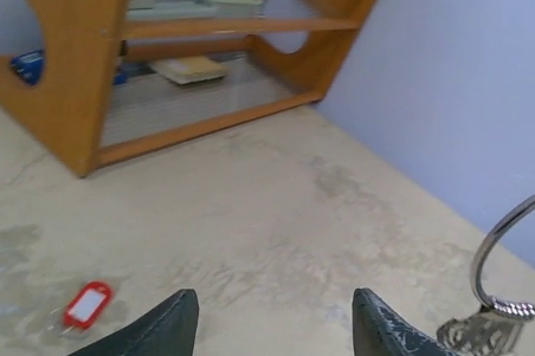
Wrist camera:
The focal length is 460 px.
- Find the table. Give the pixel, then the depth in mm.
- <270, 207>, 545 millimeters
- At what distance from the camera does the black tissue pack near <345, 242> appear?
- Not visible
